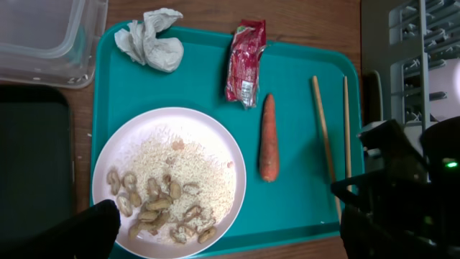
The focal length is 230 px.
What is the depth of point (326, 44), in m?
0.419
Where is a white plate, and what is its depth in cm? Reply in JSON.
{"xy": [189, 123], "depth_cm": 31.0}
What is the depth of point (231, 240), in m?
0.323
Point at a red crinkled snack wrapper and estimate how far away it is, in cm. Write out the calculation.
Position in the image: (249, 38)
Edge pixels: (239, 100), (252, 21)
Span in pixels = sqrt((252 - 239)**2 + (100 - 21)**2) = 80 px
Actual span ~ 11.7 cm
Depth = focal length * actual span / span in pixels = 230 * 11.7 / 80 = 33.6 cm
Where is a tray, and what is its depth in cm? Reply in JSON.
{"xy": [288, 214], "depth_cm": 35.9}
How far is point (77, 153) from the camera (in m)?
0.276
